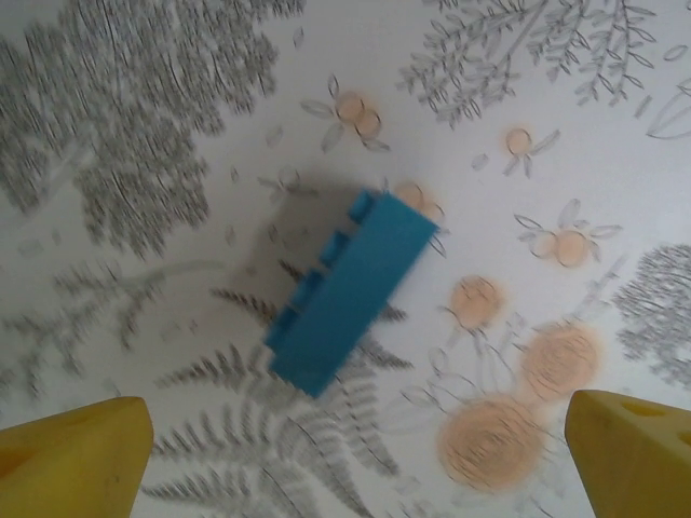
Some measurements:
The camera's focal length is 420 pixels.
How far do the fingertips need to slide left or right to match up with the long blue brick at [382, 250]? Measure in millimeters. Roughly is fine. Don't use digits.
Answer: Right eight millimetres
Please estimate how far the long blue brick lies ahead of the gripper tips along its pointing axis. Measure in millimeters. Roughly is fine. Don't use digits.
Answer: Thirty-nine millimetres
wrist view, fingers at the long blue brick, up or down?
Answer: Up
